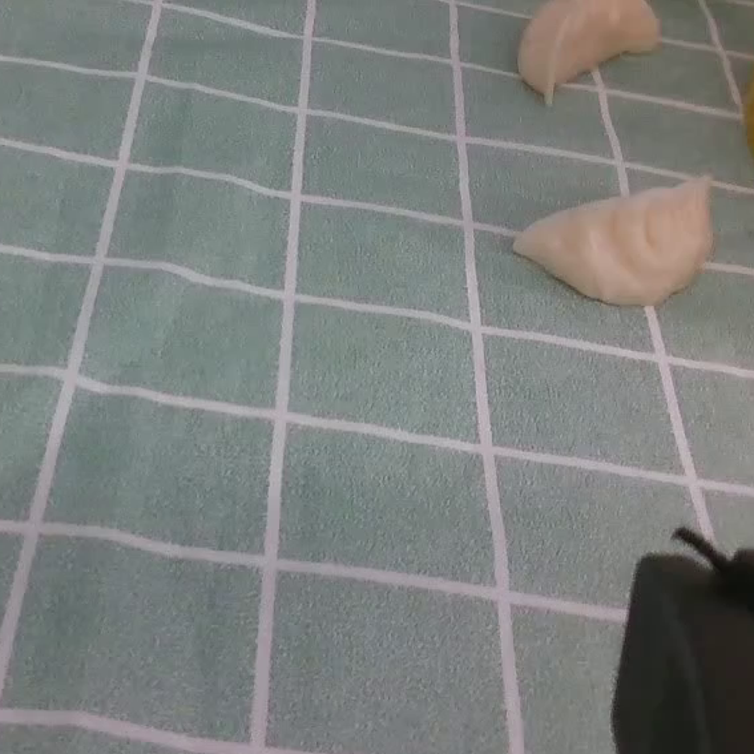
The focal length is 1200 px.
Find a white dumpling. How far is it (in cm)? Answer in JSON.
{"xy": [624, 245], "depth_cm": 31.5}
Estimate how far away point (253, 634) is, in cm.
22.7
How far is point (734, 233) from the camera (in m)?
0.343
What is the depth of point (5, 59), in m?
0.342
